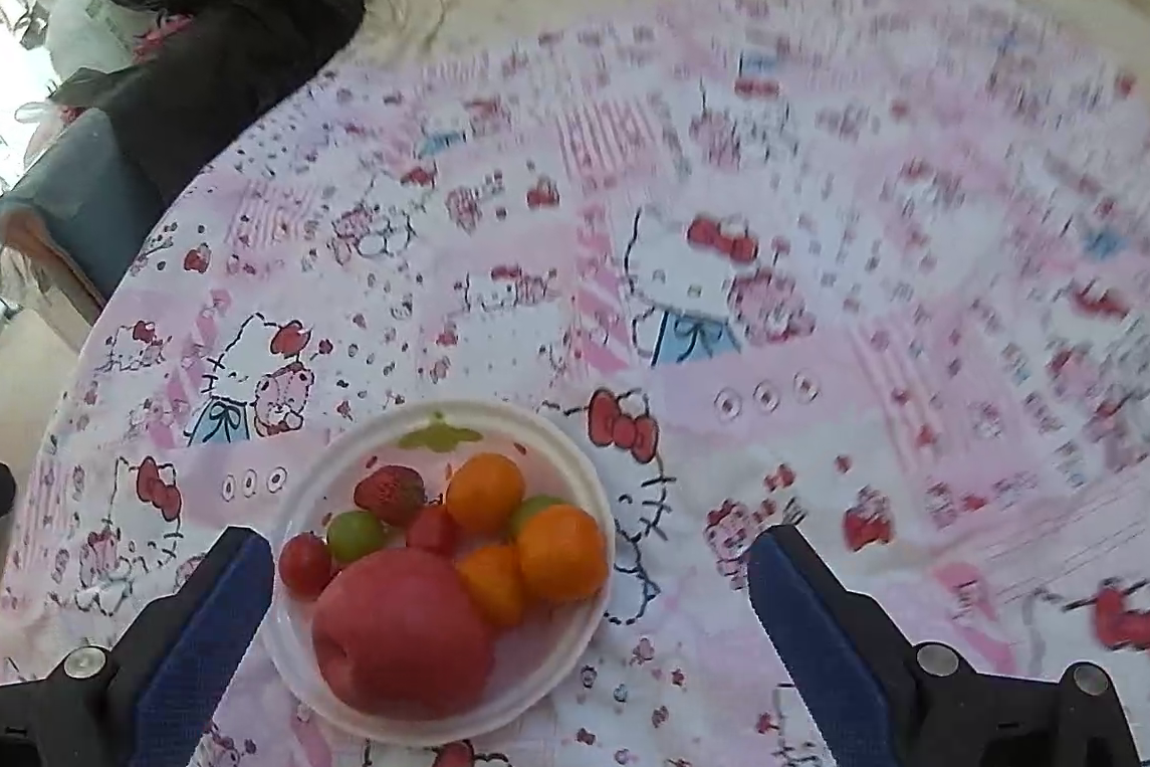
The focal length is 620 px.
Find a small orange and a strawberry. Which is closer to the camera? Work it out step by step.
Small orange: pixel (559, 543), depth ~ 26.5 cm
Strawberry: pixel (392, 493), depth ~ 33.1 cm
Compare the depths: 26.5 < 33.1
Closer to the camera: small orange
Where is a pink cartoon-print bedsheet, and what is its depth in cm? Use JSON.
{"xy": [866, 261], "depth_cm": 34.2}
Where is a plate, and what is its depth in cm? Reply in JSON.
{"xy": [431, 438], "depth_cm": 36.9}
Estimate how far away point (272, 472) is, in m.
0.380
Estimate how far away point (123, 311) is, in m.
0.489
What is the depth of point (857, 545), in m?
0.250
